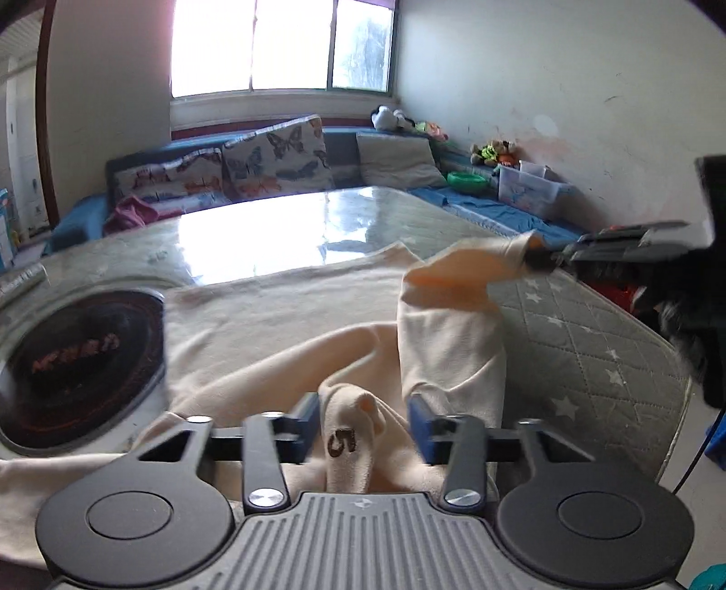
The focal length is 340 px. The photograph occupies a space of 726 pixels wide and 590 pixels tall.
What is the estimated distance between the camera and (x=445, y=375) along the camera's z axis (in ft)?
0.700

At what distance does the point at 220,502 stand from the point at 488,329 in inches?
8.96

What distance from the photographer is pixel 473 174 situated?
2.066 metres

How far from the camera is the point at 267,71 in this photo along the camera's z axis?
2.089 meters

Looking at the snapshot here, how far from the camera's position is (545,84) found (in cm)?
154.4

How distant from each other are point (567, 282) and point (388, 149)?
1942mm

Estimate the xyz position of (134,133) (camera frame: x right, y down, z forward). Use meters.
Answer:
(-1.275, -1.028, 1.316)

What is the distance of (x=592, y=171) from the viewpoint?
1.543 metres

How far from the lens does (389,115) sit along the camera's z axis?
6.856 ft

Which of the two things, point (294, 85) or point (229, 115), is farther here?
point (294, 85)

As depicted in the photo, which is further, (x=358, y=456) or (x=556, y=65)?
(x=556, y=65)

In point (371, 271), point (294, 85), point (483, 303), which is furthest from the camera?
point (294, 85)

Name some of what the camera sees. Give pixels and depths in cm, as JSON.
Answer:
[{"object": "cream sweatshirt", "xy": [282, 309], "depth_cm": 29.0}, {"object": "round black induction hob", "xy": [77, 363], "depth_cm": 21.8}, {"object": "cuff", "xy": [458, 272], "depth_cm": 27.8}, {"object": "quilted grey table", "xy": [590, 327], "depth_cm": 31.3}]

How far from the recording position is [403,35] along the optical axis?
7.520 ft

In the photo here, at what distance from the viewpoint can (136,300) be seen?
303 millimetres

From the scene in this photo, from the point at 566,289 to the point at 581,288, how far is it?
1.26 inches

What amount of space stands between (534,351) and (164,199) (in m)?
1.702

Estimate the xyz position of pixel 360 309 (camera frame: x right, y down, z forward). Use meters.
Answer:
(-0.004, -0.009, 0.298)
